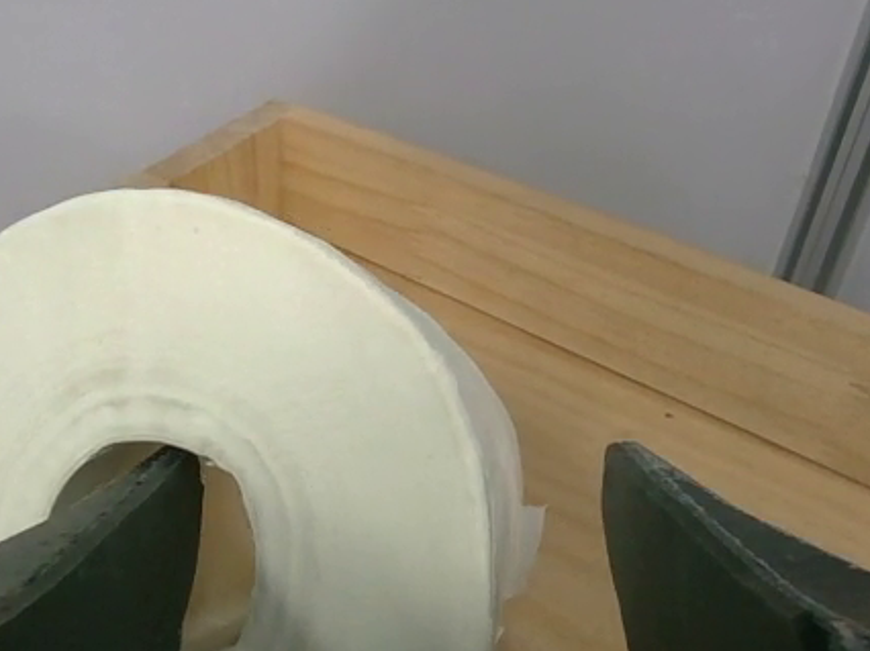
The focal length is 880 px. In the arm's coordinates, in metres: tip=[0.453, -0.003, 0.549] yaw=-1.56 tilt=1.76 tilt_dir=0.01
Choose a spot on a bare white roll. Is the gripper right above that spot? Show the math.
Bare white roll: at (152, 317)
Where the gripper would land: (403, 461)
Offset right in the image ~ -0.037 m
Offset up in the image ~ 0.000 m
Image right, in the arm's axes = (cos(yaw), sin(yaw)) = (cos(-1.56), sin(-1.56)) = (0.011, -1.000)
Image up, in the arm's axes = (-sin(yaw), cos(yaw)) = (1.000, 0.011)
Move = offset right * image right + offset up * image up = -0.037 * (0.011, -1.000) + 0.000 * (1.000, 0.011) = (0.000, 0.037) m
Target = tip + move = (0.453, -0.003) + (0.000, 0.037) = (0.453, 0.034) m
Length of the move = sqrt(0.000**2 + 0.037**2) = 0.037 m
Lined up (within 0.02 m)? 0.037 >= 0.02, so no
